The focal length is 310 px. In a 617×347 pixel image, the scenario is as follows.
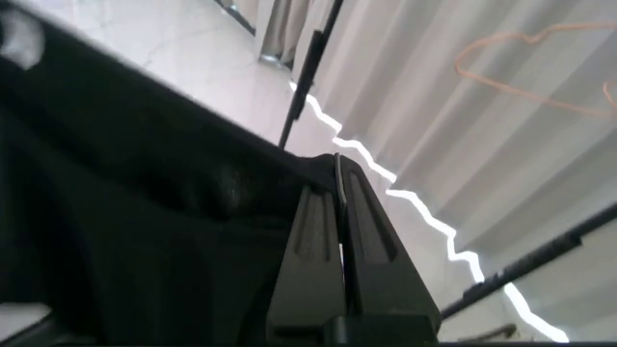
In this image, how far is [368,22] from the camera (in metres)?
1.501

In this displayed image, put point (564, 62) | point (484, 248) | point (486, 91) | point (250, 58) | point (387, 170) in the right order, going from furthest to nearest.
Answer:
point (250, 58) → point (387, 170) → point (484, 248) → point (486, 91) → point (564, 62)

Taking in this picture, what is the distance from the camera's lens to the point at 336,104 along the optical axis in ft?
5.993

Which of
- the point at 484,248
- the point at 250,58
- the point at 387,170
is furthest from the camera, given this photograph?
the point at 250,58

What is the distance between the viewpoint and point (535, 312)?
1.356 metres

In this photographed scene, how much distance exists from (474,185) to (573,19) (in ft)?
2.207

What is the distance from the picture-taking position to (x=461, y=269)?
1.413 metres

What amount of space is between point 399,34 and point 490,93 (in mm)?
478

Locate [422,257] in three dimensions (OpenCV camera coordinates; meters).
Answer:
(0.528, 0.379, 1.395)

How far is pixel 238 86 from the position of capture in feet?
5.924

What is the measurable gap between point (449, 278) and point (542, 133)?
69.5cm

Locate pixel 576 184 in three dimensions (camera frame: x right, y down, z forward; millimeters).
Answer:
(953, 38, 1072)

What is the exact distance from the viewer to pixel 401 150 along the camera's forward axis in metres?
1.594

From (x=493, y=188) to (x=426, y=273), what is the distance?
458mm

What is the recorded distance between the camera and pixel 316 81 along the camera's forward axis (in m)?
1.887

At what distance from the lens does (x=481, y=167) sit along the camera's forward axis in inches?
51.43

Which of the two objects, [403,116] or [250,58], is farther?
[250,58]

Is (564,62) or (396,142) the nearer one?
(564,62)

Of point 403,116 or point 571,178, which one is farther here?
point 403,116

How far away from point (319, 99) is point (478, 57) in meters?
0.935

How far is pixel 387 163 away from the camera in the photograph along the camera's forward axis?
1.684m

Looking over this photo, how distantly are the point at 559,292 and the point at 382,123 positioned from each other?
105.8cm

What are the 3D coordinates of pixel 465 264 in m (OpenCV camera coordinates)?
(0.746, 0.425, 1.441)
